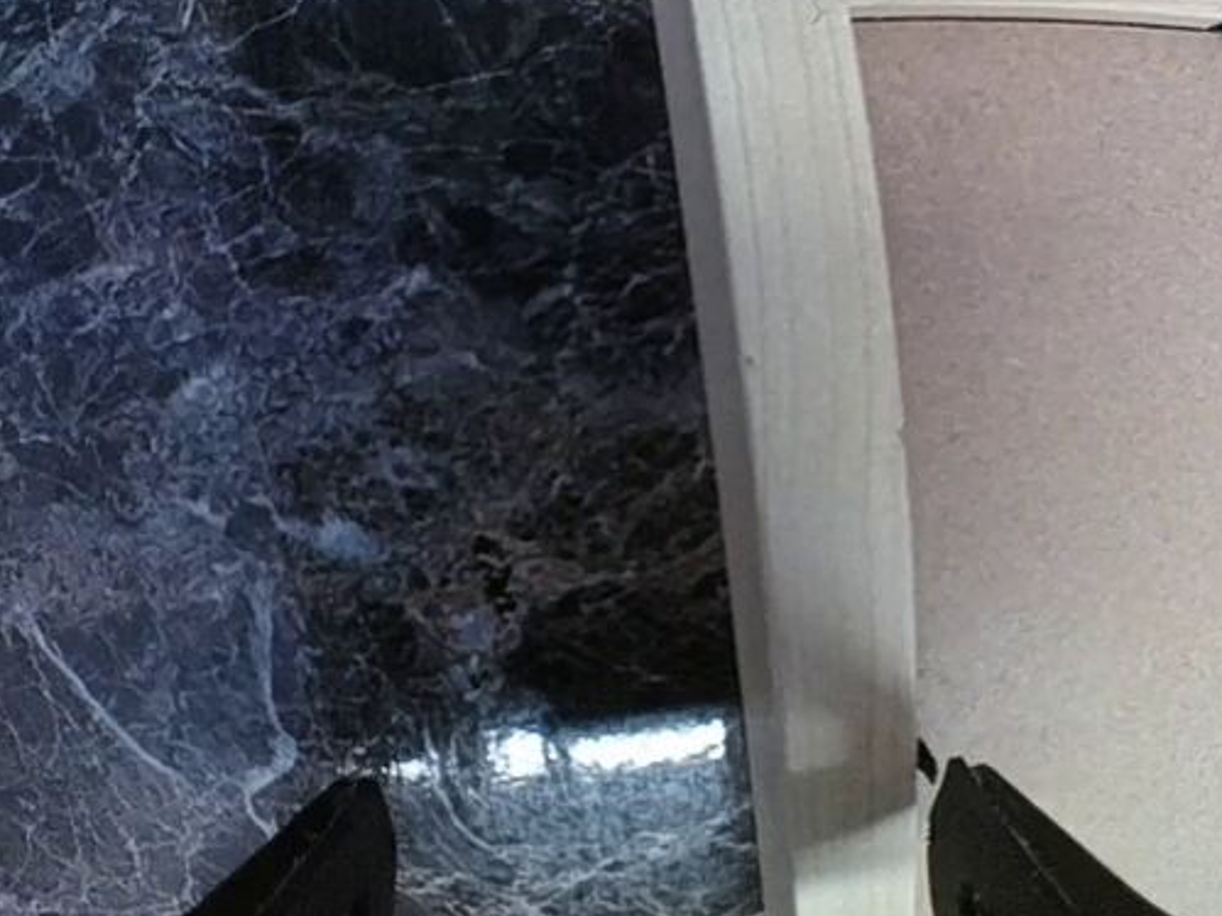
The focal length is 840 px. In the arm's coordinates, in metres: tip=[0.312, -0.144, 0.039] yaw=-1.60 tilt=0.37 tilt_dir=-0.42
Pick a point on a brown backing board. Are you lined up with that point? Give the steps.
Brown backing board: at (1169, 241)
Spot straight below the gripper: (637, 726)
Gap right in the image ≈ 0.085 m
Gap up in the image ≈ 0.072 m
Image right, in the arm's axes = (cos(yaw), sin(yaw)) = (cos(-1.60), sin(-1.60)) = (-0.029, -1.000)
Image up, in the arm's axes = (-sin(yaw), cos(yaw)) = (1.000, -0.029)
Move = gap right * image right + gap up * image up = 0.085 * (-0.029, -1.000) + 0.072 * (1.000, -0.029) = (0.070, -0.087) m
Goal = tip + move = (0.312, -0.144) + (0.070, -0.087) = (0.382, -0.231) m
Distance to move = sqrt(0.070^2 + (-0.087)^2) = 0.112 m
Lined up (within 0.02 m)? 0.112 >= 0.02, so no
